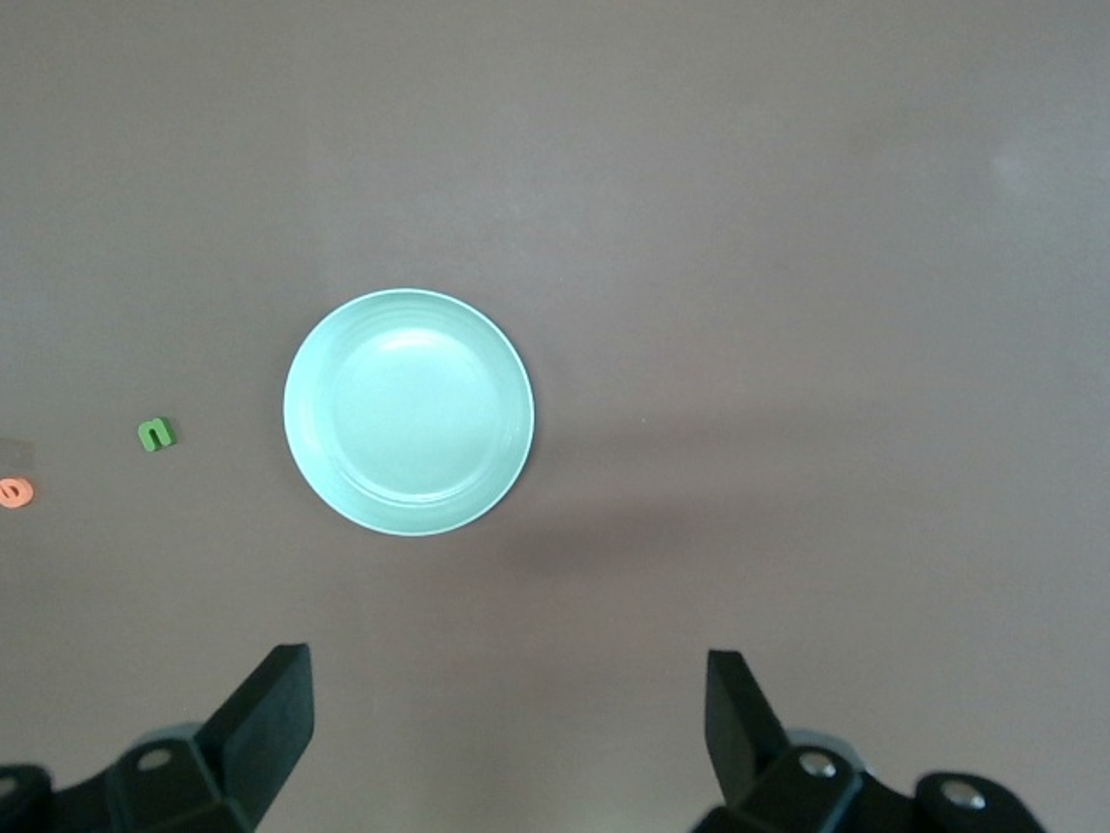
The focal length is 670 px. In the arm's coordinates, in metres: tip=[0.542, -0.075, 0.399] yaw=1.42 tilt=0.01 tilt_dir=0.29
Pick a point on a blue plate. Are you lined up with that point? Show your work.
Blue plate: at (410, 412)
Where the gripper would land: (540, 431)
Offset right in the image ≈ -0.107 m
Offset up in the image ≈ 0.018 m
Image right, in the arm's axes = (cos(yaw), sin(yaw)) = (cos(1.42), sin(1.42)) = (0.150, 0.989)
Image up, in the arm's axes = (-sin(yaw), cos(yaw)) = (-0.989, 0.150)
Move = offset right × image right + offset up × image up = -0.107 × (0.150, 0.989) + 0.018 × (-0.989, 0.150) = (-0.034, -0.103) m
New position = tip + move = (0.542, -0.075) + (-0.034, -0.103) = (0.508, -0.178) m
Length of the move = √((-0.034)² + (-0.103)²) = 0.108 m
Lined up (within 0.02 m)? 0.108 ≥ 0.02, so no
